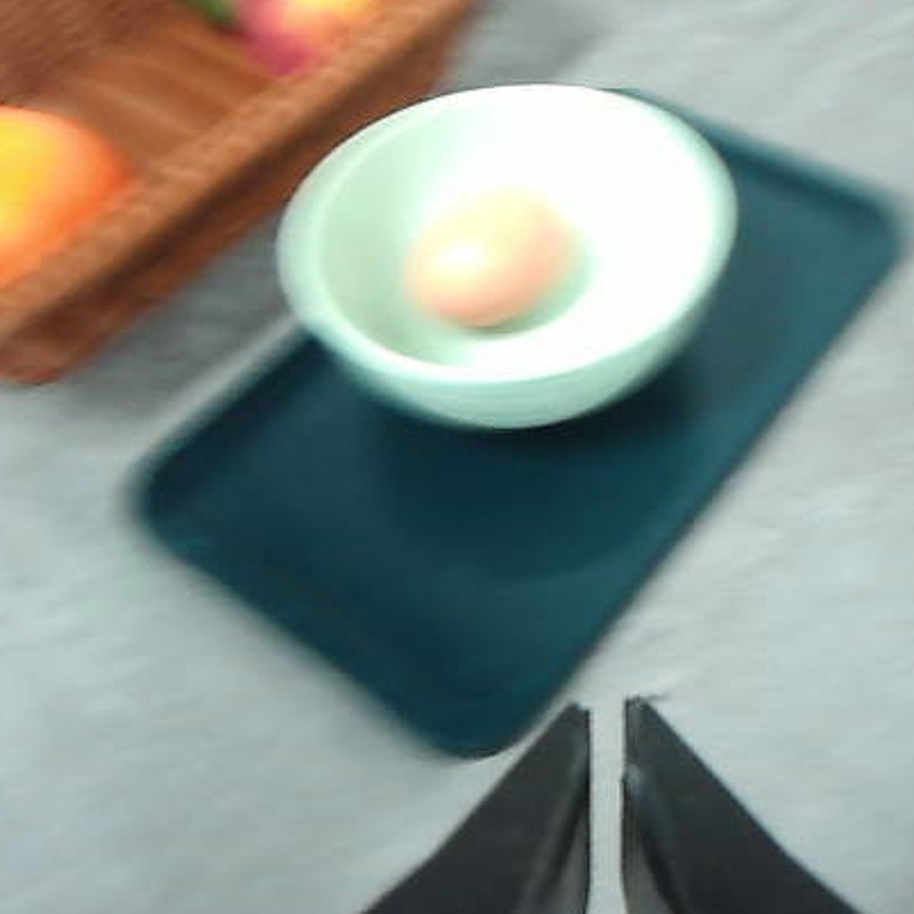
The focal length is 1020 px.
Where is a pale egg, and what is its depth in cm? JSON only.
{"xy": [491, 255], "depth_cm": 34.1}
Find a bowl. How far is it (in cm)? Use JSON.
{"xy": [642, 191], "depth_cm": 35.1}
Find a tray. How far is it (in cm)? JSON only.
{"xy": [452, 561], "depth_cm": 32.0}
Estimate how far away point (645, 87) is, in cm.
45.7
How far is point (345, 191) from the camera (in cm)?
34.1
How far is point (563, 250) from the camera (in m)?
0.354
